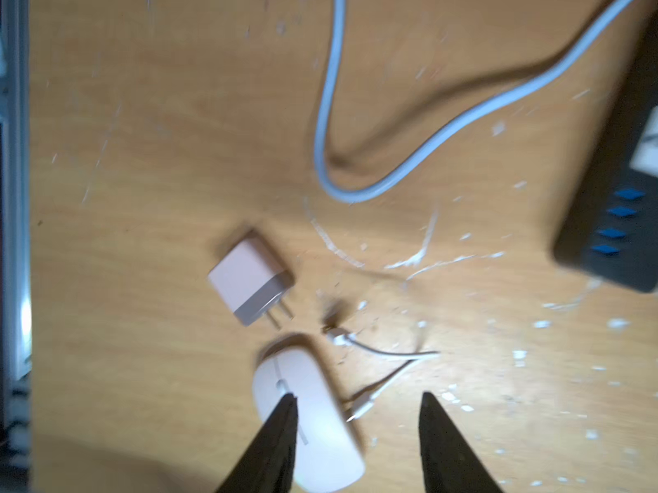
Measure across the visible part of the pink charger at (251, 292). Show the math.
True span ≈ 4.4 cm
Edge pixels: (231, 310), (282, 266)
Apparent span = √((282 − 231)² + (310 − 266)²) = 67 px
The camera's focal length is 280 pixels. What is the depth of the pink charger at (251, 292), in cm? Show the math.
Depth = focal length × true span / apparent span = 280 × 4.4 / 67 = 18.4 cm
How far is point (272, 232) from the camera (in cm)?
20.8
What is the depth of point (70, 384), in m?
0.246
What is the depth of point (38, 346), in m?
0.245
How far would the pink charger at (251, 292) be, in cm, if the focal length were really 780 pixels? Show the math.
Depth = focal length × true span / apparent span = 780 × 4.4 / 67 = 51.2 cm
